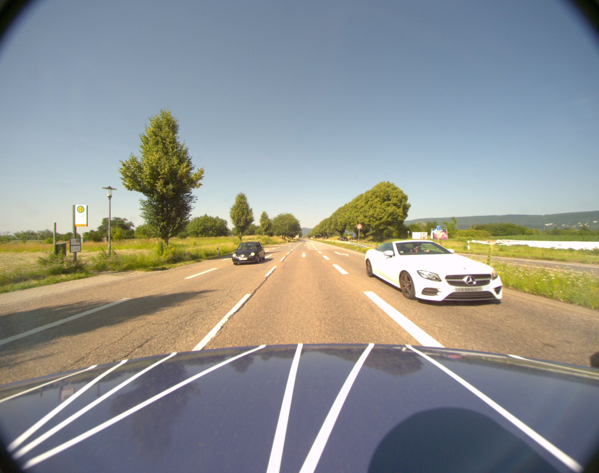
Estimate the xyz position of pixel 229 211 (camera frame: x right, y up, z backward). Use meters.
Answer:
(-12.31, 4.68, -36.18)

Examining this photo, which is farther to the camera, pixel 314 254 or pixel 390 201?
pixel 390 201

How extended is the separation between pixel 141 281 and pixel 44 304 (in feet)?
10.6

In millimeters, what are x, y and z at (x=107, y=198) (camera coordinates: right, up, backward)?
(-11305, 2393, -12317)

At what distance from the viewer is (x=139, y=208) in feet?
51.1

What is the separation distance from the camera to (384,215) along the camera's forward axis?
2046 inches

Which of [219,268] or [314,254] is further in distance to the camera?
[314,254]

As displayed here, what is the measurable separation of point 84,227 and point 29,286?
9.83 ft

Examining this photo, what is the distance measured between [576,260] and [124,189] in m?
29.8

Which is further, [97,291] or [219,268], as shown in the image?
[219,268]

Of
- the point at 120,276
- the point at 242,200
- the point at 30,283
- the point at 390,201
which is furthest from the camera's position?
the point at 390,201

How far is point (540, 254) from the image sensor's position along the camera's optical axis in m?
16.5

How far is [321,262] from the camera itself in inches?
544

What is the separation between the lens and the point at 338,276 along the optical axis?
8791mm

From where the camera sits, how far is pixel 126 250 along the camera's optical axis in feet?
76.7

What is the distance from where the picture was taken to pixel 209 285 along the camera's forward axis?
7.99m

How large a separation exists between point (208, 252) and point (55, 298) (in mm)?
15771

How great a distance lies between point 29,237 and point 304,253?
105 m

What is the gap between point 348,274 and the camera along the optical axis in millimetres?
9212

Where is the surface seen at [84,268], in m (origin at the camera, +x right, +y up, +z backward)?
(-10.58, -1.44, -10.30)

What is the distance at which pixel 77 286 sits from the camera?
843 cm

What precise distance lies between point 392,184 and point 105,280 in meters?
61.1

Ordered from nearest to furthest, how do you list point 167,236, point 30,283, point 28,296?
point 28,296 → point 30,283 → point 167,236
